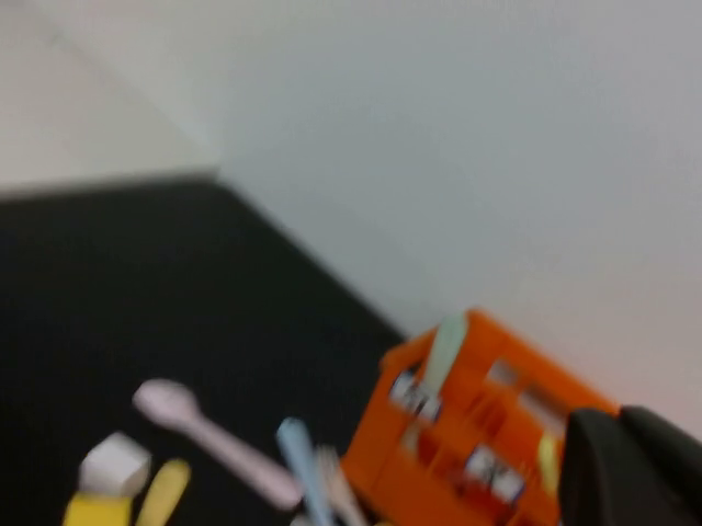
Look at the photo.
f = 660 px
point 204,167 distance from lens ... 0.891 m
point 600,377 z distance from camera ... 0.601 m
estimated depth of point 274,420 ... 0.565 m
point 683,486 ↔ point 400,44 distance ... 0.620 m
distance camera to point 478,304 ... 0.666 m
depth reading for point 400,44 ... 0.655 m
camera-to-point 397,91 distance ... 0.671 m
